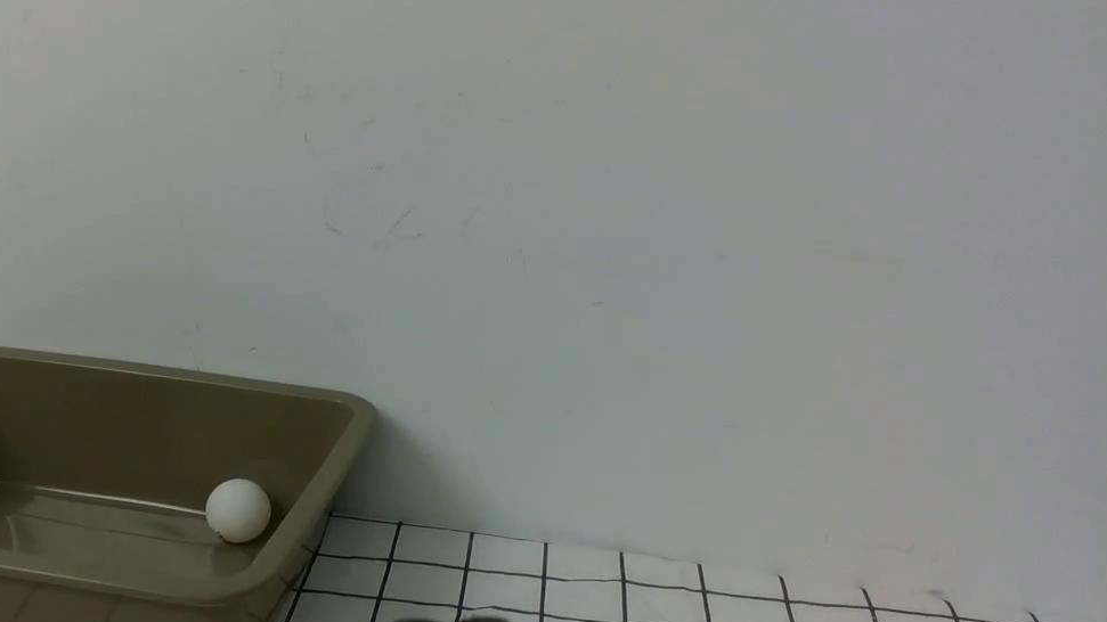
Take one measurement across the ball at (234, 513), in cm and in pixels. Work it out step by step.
Real size ~ 3.9 cm
Edges: (216, 532), (260, 488)
Apparent size = sqrt((260 - 216)**2 + (532 - 488)**2) = 62 px
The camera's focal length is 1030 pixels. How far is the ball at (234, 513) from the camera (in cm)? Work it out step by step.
Distance = focal length * real size / apparent size = 1030 * 3.9 / 62 = 64.8 cm
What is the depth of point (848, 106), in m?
0.524
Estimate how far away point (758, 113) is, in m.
0.535
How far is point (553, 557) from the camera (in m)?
0.666
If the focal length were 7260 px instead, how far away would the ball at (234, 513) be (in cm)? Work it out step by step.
Distance = focal length * real size / apparent size = 7260 * 3.9 / 62 = 456.7 cm
